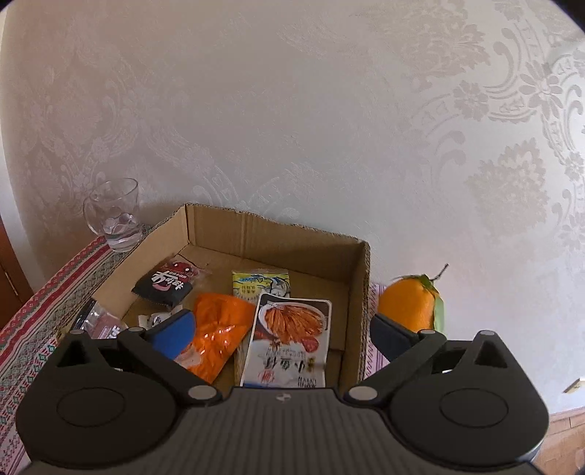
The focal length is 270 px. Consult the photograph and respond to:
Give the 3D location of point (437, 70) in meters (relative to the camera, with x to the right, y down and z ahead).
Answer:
(0.164, -0.194, 0.209)

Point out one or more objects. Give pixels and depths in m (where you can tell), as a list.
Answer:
- yellow-green packet (261, 283): 0.306 m
- orange fruit (409, 303): 0.273 m
- cardboard box (278, 234): 0.343 m
- orange packet (215, 329): 0.245 m
- glass mug (115, 216)
- black packet (164, 287): 0.277 m

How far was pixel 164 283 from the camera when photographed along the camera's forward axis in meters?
0.281

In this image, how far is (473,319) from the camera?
0.373 metres

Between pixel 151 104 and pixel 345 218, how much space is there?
30.9cm

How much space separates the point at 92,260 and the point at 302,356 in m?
0.340

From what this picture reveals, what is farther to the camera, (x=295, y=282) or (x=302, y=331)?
(x=295, y=282)

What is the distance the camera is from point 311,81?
253 millimetres

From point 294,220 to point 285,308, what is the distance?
0.127 metres

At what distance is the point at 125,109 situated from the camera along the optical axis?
311mm

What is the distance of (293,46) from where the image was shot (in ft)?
0.764

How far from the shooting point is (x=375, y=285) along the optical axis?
0.375 m

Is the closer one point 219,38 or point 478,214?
point 219,38

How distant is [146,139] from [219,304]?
0.262 meters

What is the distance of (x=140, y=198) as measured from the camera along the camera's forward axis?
393 millimetres

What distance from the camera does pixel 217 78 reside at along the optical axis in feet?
0.886

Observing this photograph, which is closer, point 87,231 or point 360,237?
point 360,237

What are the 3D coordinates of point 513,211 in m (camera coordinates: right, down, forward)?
(0.306, -0.054, 0.265)
